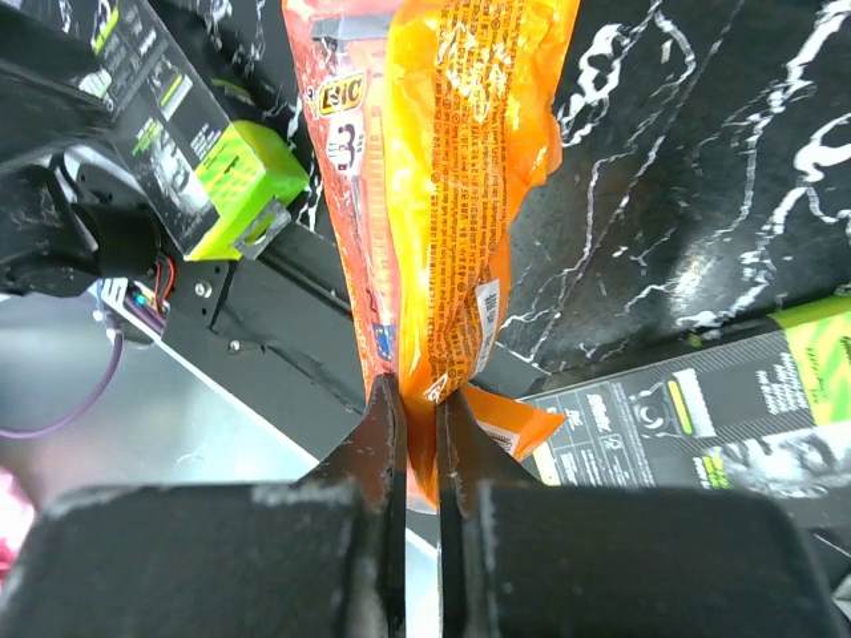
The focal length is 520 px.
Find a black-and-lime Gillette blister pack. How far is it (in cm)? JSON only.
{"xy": [220, 176], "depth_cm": 36.2}
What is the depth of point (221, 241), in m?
0.380
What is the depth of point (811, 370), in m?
0.239
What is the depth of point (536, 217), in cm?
33.2
